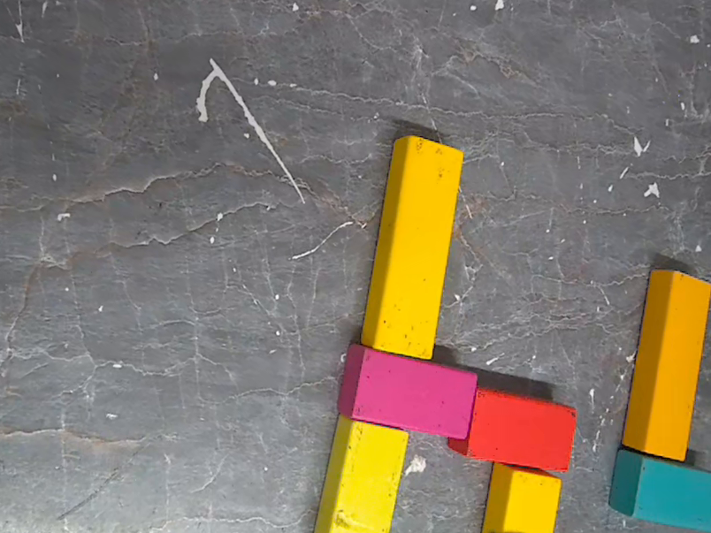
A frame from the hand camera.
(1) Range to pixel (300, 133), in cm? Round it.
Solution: About 26cm
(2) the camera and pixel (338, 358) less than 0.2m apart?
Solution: No
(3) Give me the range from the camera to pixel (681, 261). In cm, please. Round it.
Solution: About 37cm
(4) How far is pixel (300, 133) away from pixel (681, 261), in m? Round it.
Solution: About 0.24m
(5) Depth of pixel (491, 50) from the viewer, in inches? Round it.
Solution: About 12in
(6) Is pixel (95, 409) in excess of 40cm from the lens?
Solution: No
